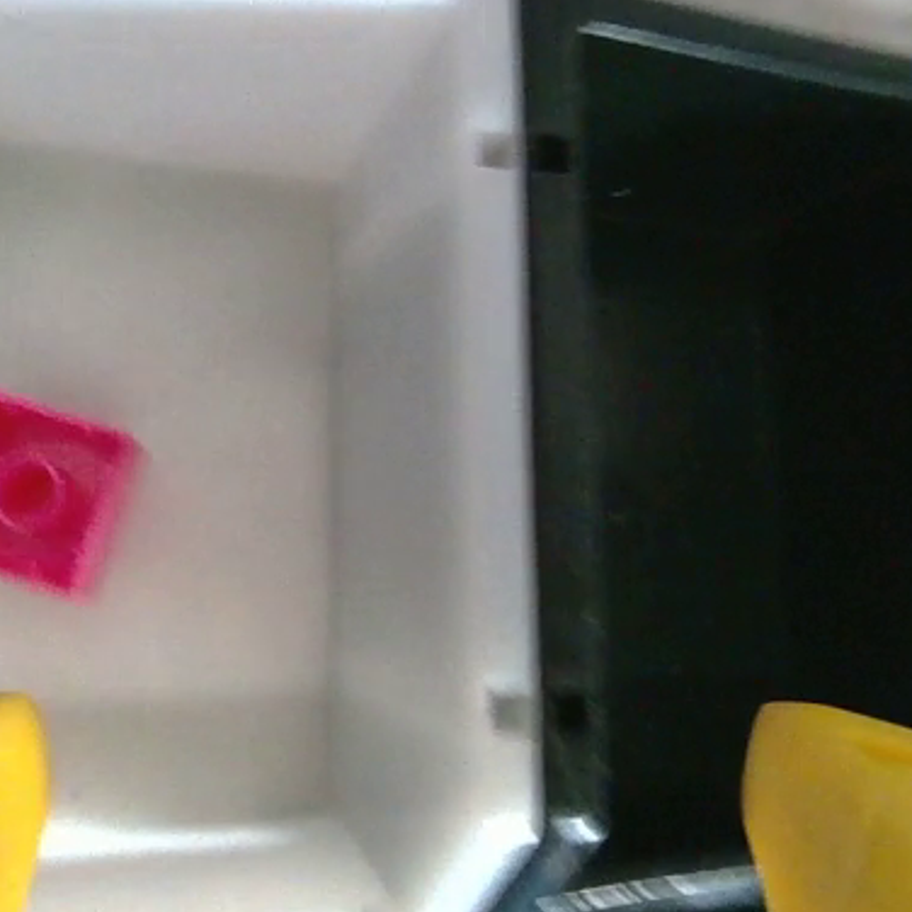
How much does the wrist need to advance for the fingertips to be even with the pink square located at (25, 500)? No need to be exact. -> 8 cm.
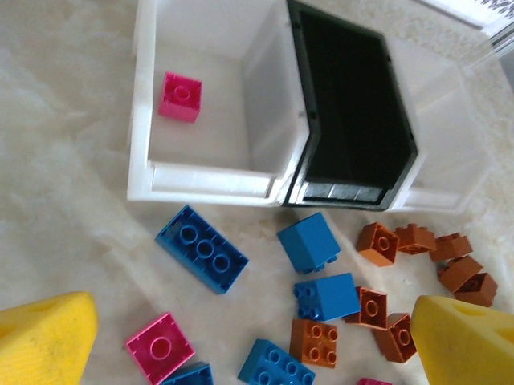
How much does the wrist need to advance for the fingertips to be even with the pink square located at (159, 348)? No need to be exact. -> 6 cm.
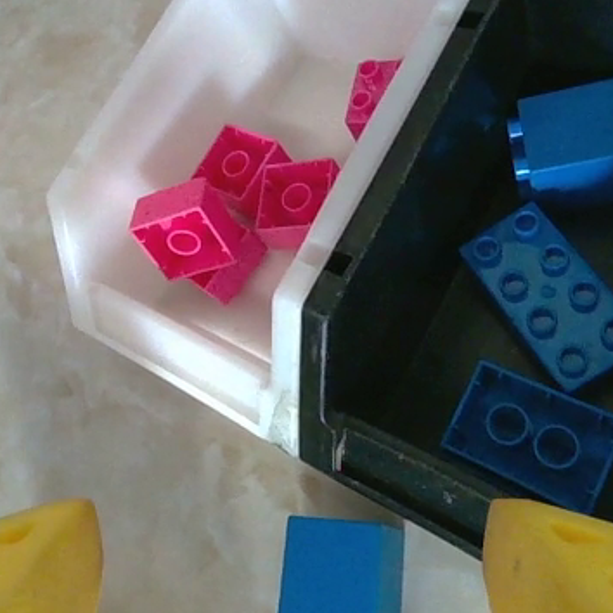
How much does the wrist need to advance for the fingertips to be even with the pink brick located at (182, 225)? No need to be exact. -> 18 cm.
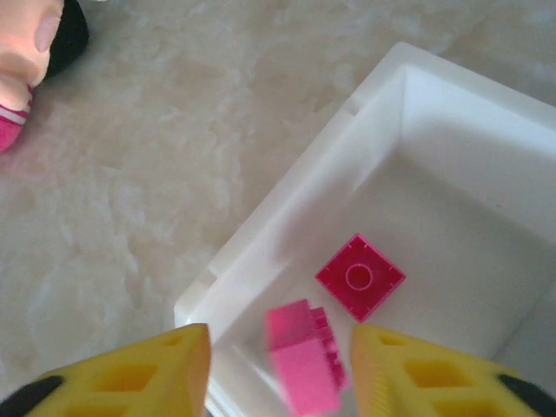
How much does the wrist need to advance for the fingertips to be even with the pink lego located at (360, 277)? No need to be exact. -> 7 cm.
